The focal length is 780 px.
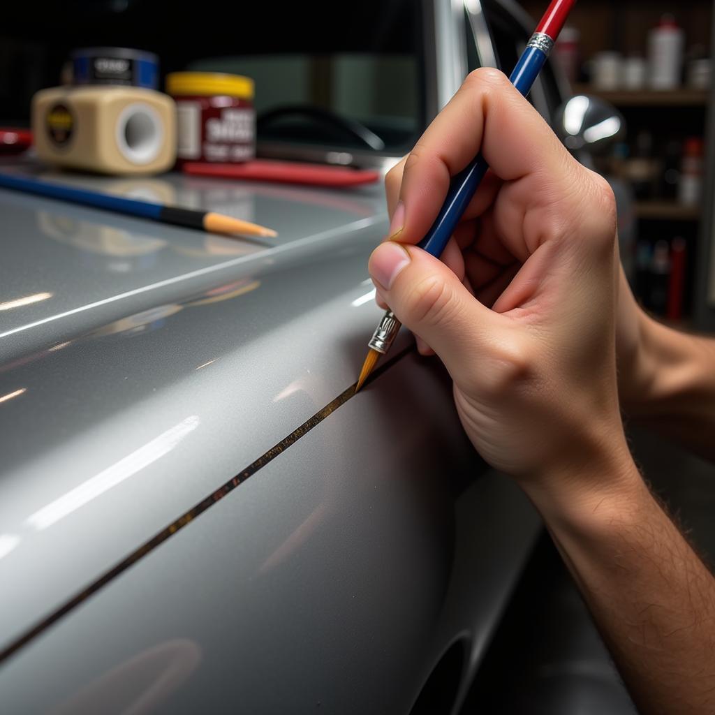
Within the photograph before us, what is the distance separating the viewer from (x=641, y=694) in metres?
0.50

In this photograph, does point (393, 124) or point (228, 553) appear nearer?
point (228, 553)

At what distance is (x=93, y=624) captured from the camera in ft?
0.85

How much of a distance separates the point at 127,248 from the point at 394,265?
224mm

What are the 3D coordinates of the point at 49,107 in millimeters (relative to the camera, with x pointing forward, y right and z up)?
(976, -386, 313)

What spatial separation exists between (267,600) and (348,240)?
0.35 m

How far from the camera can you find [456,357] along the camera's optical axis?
412 mm

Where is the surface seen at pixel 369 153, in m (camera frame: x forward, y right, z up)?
(1.02, 0.02, 0.27)

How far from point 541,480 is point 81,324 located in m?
0.28

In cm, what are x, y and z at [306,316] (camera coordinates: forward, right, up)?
(43, -3, 2)

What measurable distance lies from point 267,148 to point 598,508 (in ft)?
2.69

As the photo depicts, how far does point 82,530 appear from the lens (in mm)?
271

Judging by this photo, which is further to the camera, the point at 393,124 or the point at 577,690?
the point at 393,124

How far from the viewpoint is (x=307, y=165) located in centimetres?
104

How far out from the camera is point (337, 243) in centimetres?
60

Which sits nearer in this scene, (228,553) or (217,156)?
(228,553)

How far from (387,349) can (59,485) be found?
20cm

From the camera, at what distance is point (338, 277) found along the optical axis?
512 millimetres

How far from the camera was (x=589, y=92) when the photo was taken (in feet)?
10.4

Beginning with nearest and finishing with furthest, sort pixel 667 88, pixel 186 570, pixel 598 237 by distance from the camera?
pixel 186 570 → pixel 598 237 → pixel 667 88

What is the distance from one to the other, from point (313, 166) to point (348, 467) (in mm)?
724

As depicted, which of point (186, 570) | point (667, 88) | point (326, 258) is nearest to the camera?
point (186, 570)

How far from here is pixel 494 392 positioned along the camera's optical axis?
41 cm
